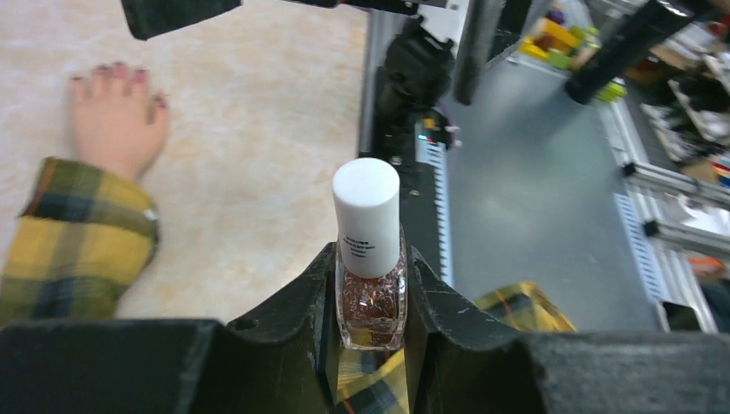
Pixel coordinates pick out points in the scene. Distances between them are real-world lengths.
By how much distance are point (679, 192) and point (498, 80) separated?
1.351ft

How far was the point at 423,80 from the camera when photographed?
443mm

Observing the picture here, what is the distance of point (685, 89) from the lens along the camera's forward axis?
2511mm

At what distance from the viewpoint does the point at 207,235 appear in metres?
0.400

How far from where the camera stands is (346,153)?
20.26 inches

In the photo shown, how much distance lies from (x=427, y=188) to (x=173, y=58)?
380mm

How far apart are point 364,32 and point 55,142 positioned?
0.478 m

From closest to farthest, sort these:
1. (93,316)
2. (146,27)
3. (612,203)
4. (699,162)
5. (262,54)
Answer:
(146,27)
(93,316)
(262,54)
(612,203)
(699,162)

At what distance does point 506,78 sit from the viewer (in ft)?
2.384

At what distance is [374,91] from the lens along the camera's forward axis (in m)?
0.589

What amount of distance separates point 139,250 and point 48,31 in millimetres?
334

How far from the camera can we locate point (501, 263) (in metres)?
0.504

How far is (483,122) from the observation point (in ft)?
2.090

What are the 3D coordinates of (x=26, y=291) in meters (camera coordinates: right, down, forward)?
(-0.257, 0.064, 0.287)

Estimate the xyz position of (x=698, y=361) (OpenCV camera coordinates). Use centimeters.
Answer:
(2.8, 1.3, 3.1)

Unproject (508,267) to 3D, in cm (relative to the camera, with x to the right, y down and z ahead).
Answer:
(19.3, 8.2, 50.4)

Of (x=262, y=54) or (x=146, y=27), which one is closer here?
(x=146, y=27)

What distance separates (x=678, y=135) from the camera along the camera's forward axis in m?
2.459

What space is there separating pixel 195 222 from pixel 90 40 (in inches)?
11.15

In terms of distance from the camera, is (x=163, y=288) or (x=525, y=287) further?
(x=525, y=287)

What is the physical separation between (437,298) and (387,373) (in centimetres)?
24.8

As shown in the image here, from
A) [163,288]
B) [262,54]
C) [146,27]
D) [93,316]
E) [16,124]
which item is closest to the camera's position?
[146,27]

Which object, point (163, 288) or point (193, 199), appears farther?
point (193, 199)
